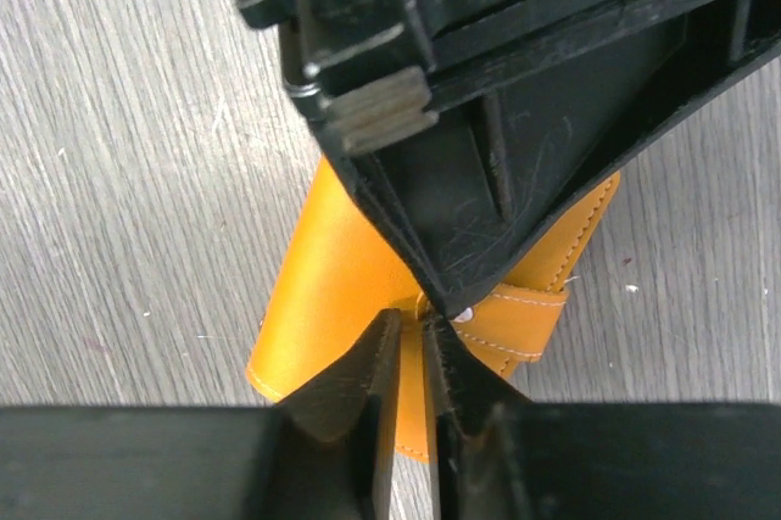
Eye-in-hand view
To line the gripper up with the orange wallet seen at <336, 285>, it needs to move 20 mm left.
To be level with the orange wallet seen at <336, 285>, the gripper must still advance 6 mm.
